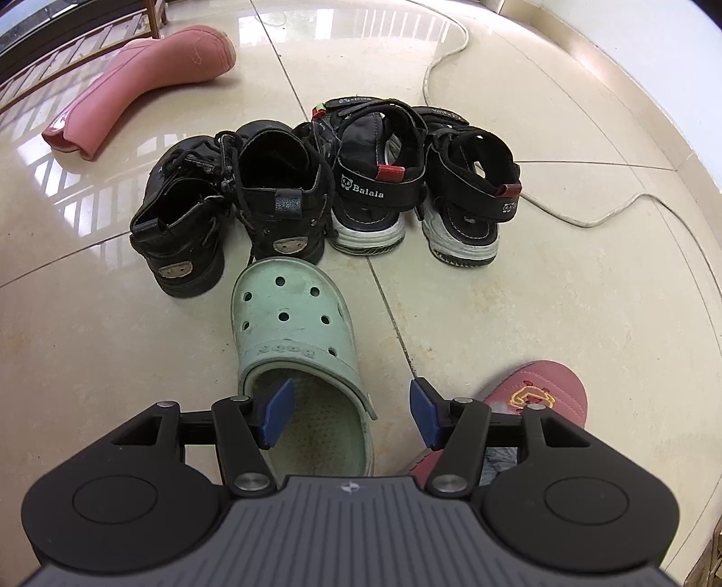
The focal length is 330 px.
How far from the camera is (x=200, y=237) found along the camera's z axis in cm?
20.3

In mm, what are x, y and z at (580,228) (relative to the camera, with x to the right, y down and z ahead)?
(278, -91, 333)

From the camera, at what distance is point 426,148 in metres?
0.248

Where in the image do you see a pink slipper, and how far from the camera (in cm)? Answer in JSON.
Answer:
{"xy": [536, 393], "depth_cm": 19.4}

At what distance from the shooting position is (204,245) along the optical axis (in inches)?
8.37

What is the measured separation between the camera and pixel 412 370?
241 mm

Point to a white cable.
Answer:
(586, 223)

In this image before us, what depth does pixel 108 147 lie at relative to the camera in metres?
0.294

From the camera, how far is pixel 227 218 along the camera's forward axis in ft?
0.886

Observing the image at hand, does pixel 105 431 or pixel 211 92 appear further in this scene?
pixel 211 92

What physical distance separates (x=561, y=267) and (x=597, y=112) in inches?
22.41

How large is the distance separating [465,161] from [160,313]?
271 millimetres

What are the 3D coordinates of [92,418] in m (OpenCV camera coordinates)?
(-0.200, 0.089, 0.190)

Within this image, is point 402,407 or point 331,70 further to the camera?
point 331,70

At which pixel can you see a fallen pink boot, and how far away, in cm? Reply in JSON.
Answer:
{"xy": [144, 76], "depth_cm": 29.0}

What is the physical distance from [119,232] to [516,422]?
328 mm

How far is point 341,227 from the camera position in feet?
0.827

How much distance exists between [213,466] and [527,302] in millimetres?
290

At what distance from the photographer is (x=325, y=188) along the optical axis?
0.199m

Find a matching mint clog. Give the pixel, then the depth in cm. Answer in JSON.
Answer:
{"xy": [289, 316], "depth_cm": 16.1}
